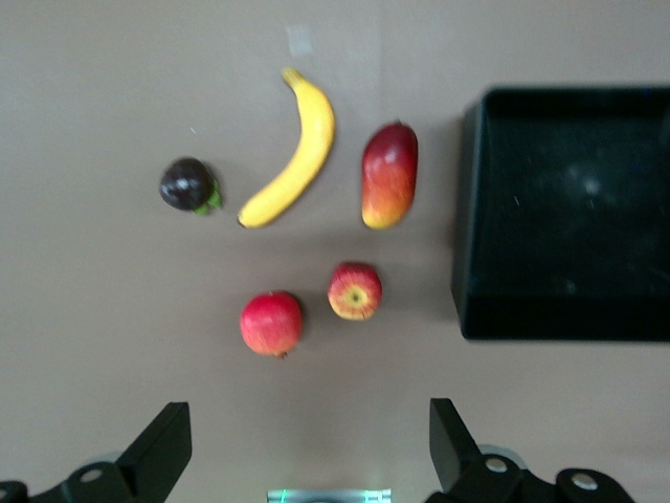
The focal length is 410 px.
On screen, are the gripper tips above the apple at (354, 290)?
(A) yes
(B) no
B

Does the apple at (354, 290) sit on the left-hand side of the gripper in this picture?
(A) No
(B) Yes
A

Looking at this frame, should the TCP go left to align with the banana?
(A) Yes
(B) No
A

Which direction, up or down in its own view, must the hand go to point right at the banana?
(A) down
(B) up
B

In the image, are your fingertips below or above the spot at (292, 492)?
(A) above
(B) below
A

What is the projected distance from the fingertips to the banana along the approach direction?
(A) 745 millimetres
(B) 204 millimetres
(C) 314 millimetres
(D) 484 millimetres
C

